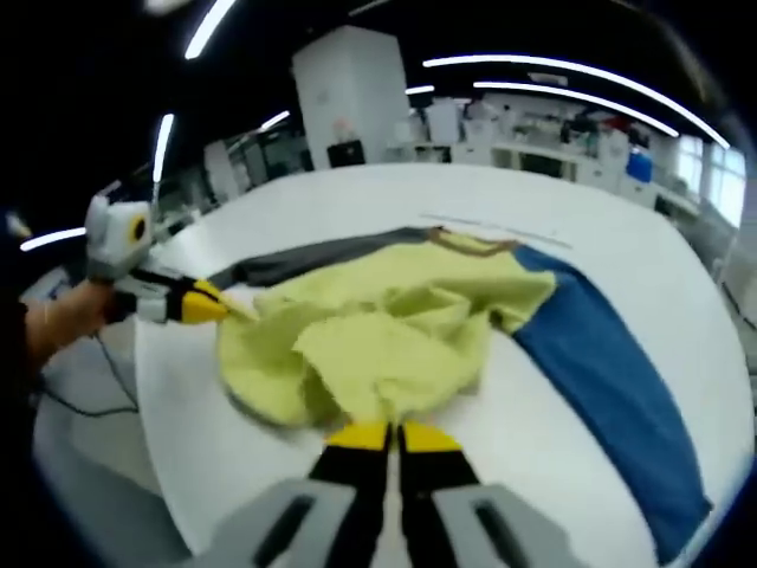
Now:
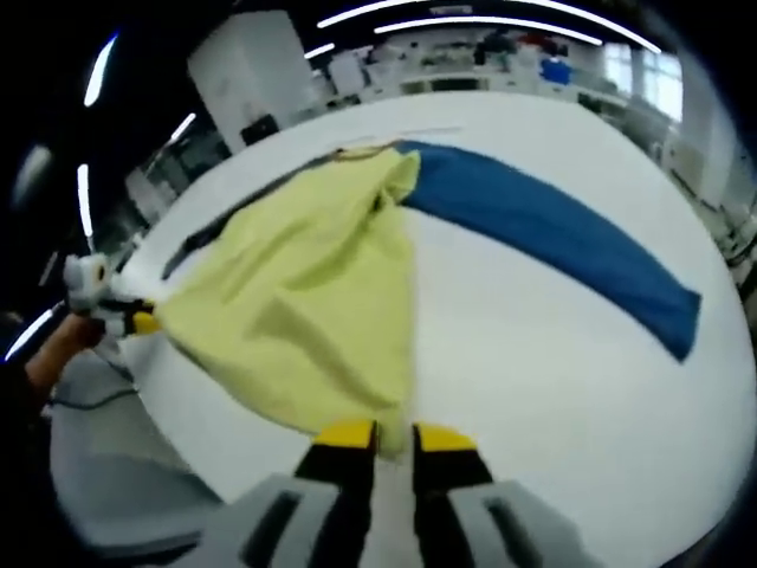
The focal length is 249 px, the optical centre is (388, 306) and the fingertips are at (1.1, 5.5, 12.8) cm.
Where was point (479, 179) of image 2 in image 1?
[590, 327]
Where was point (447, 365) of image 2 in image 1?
out of view
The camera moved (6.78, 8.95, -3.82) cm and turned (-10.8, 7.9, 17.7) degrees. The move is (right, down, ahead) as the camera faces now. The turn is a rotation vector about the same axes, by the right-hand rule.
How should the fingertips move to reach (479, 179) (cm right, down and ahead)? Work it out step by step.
Match in image 1: (590, 327)
Lens distortion: too large to triangulate
Depth by eye: about 22.9 cm
Right of the camera: about 9.8 cm
Down from the camera: about -13.7 cm
Offset = (right, down, depth) - fingertips = (9.8, -13.7, 22.9) - (1.1, 5.5, 12.8) = (8.7, -19.2, 10.1) cm
Is that point where the fingertips would close? no
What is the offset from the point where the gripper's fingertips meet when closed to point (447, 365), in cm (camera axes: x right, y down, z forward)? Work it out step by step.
Match in image 1: out of view, so can't triangulate
Depth by eye: about 13.4 cm
Right of the camera: about 3.3 cm
Down from the camera: about 3.3 cm
Offset = (right, down, depth) - fingertips = (3.3, 3.3, 13.4) - (1.1, 5.5, 12.8) = (2.2, -2.2, 0.6) cm
Is that point where the fingertips would close? no
